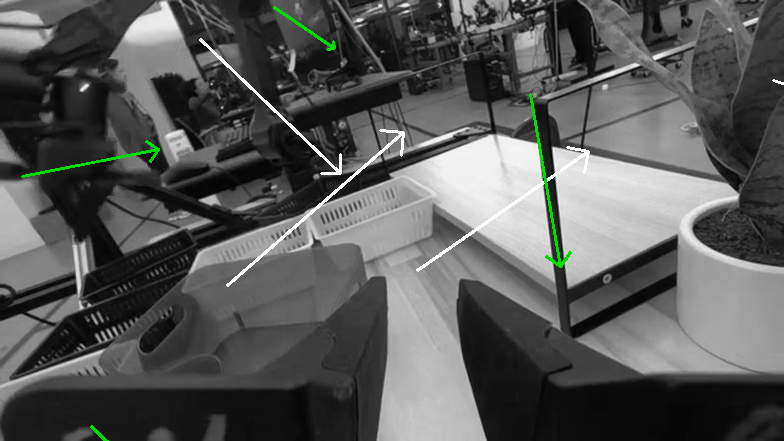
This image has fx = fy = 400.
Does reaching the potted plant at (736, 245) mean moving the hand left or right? right
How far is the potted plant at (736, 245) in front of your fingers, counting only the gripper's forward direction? 4.4 in
